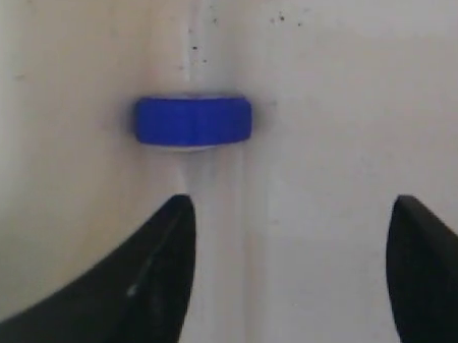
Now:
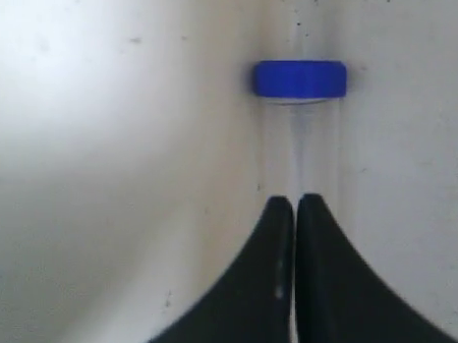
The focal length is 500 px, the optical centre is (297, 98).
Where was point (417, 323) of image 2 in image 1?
on the gripper
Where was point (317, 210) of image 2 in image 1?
on the gripper
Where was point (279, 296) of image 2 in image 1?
on the gripper
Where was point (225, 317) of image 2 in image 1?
on the gripper
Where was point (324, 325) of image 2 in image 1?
on the gripper
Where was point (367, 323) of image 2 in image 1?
on the gripper
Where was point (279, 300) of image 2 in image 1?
on the gripper
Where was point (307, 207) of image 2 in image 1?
on the gripper
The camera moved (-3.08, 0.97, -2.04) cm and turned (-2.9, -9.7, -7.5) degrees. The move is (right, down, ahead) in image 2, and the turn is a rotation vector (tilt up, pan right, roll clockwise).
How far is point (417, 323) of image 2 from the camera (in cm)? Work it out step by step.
In image 1: it moves with the camera, so can't triangulate
Depth ≈ 7.0 cm
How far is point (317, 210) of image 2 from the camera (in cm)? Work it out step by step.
In image 1: it moves with the camera, so can't triangulate
Depth ≈ 10.8 cm
